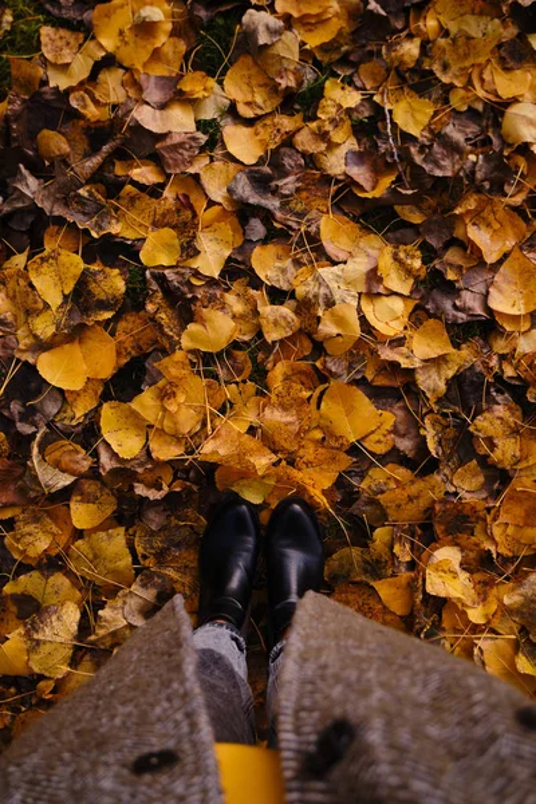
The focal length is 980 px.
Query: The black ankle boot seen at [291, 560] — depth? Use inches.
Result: 51.7 inches.
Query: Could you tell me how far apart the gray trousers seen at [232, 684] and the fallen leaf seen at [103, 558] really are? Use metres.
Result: 0.265 metres.
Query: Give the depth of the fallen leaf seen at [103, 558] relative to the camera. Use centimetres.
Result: 131.0 centimetres.
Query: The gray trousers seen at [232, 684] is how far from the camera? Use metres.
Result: 1.158 metres.
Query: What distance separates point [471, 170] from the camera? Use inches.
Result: 51.3 inches.
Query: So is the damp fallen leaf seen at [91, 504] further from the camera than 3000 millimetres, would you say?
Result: No.
